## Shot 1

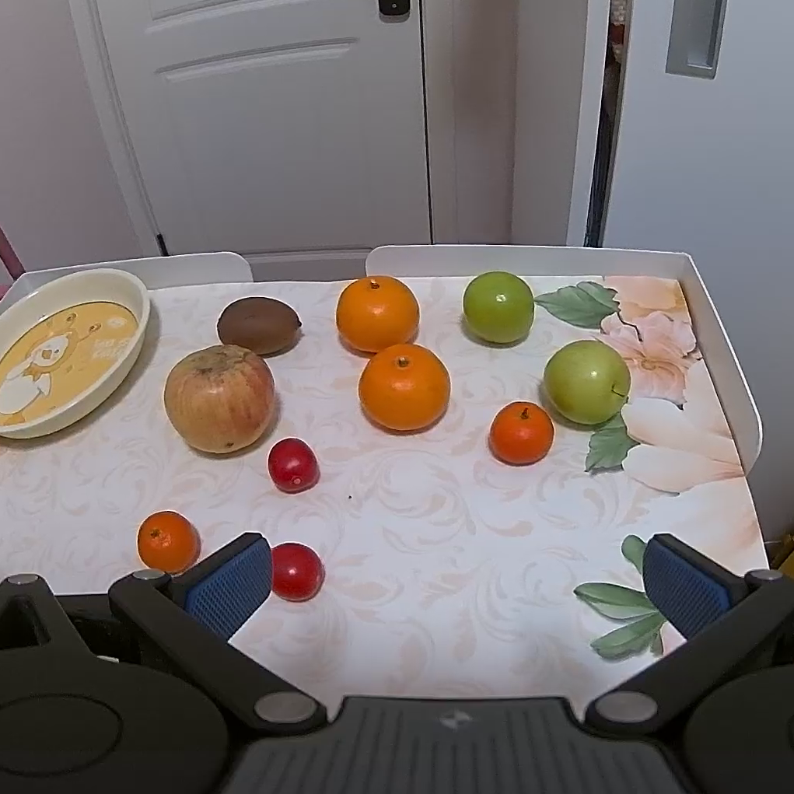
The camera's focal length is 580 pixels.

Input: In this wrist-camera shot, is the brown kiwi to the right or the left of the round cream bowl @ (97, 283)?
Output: right
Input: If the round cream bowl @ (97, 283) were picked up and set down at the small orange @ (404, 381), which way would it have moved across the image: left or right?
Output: right
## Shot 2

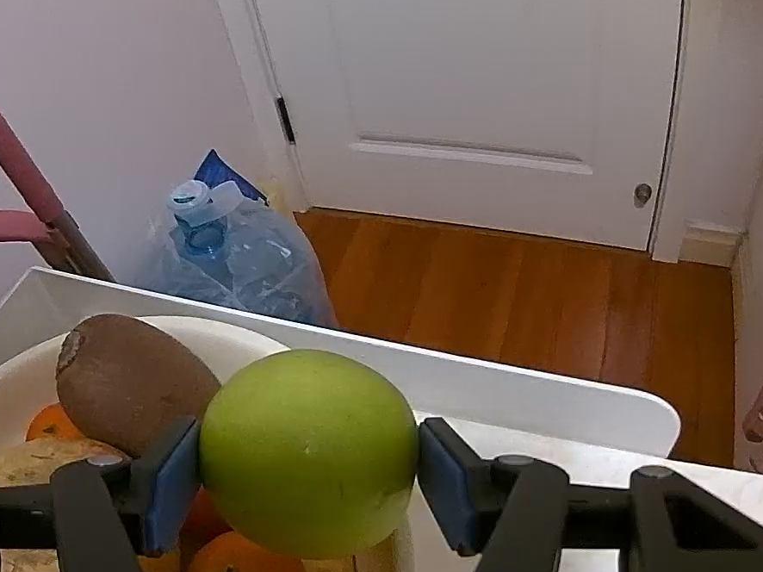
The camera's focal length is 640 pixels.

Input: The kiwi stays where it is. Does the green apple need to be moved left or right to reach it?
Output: left
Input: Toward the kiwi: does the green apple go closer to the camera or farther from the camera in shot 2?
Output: farther
